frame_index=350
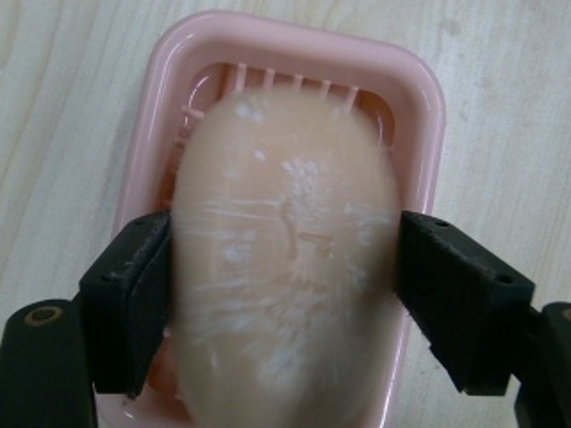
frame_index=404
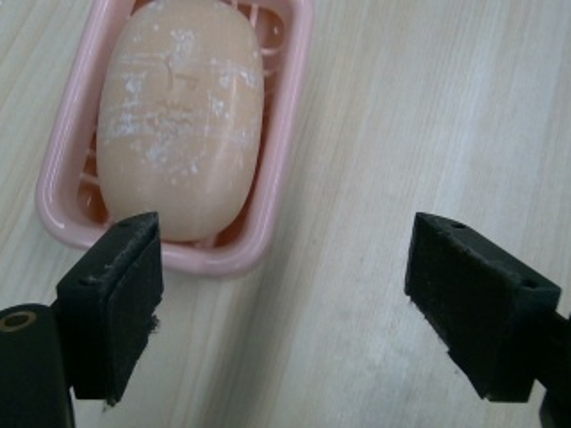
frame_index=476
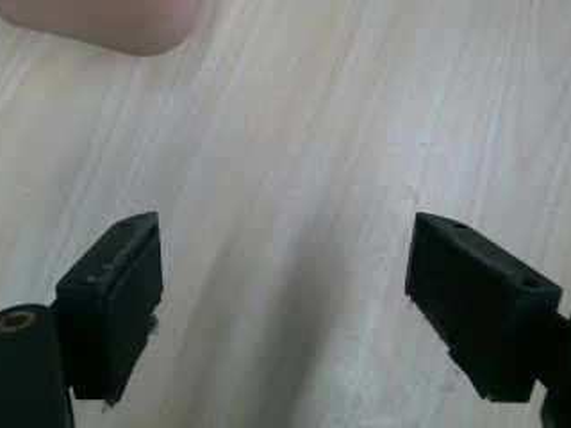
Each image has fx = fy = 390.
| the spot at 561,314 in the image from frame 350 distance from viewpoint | 68 mm |
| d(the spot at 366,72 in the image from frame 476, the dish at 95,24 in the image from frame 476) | 104 mm |
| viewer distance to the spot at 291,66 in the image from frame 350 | 115 mm |
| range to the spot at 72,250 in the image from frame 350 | 130 mm |
